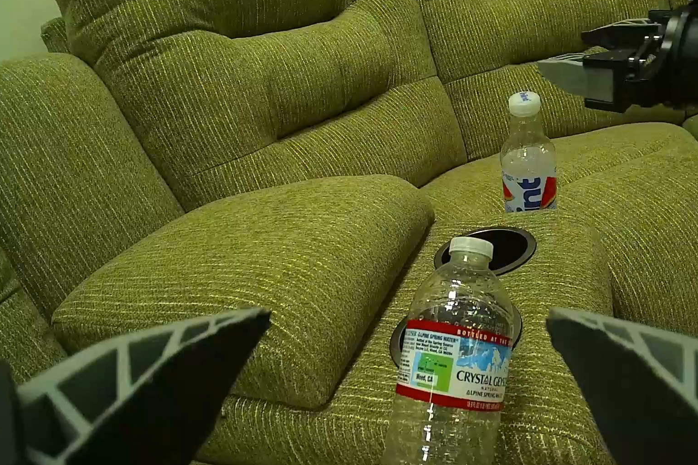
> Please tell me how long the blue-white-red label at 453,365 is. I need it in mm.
59
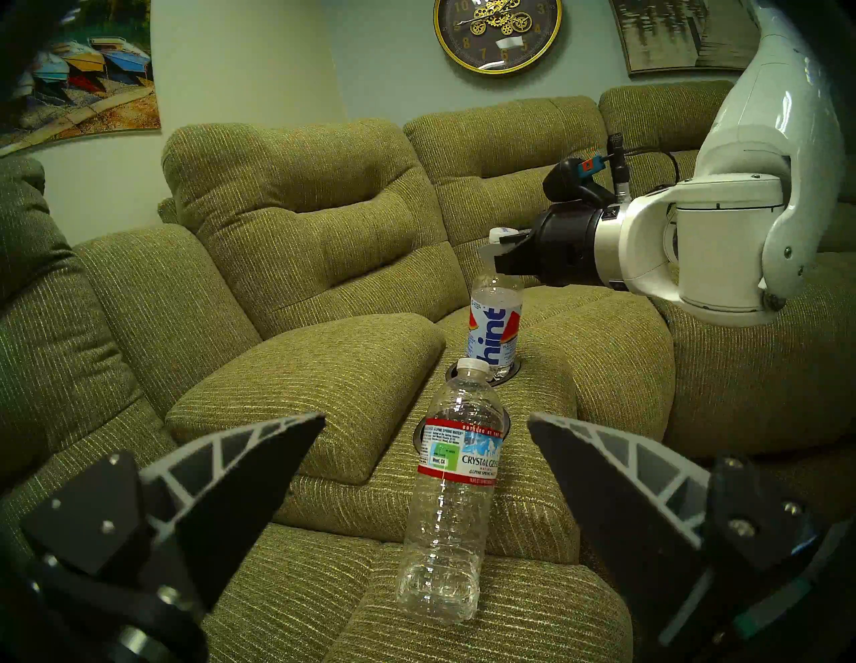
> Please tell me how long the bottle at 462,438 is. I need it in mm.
196
